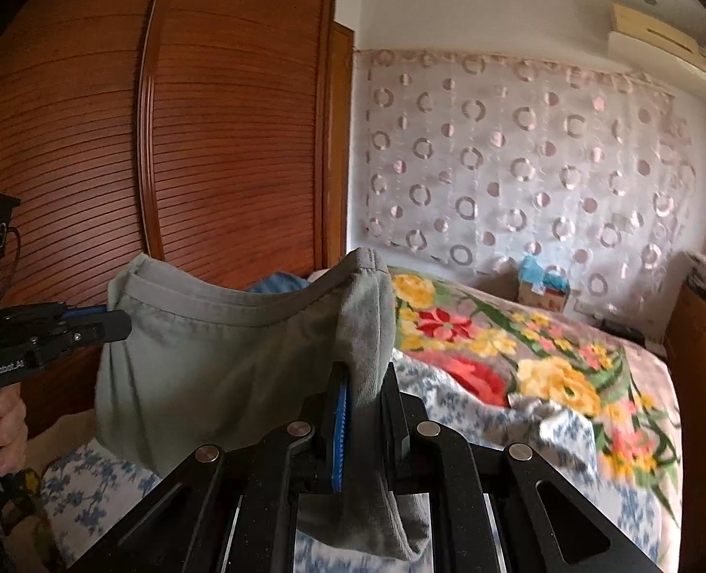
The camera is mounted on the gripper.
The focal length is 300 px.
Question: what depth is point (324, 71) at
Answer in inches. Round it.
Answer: 37 in, roughly.

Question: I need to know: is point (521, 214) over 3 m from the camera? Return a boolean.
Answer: false

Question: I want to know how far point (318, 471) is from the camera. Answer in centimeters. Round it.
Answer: 7 cm from the camera.

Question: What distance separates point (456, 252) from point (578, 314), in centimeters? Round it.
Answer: Looks like 87 cm.

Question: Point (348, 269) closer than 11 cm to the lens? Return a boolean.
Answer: false

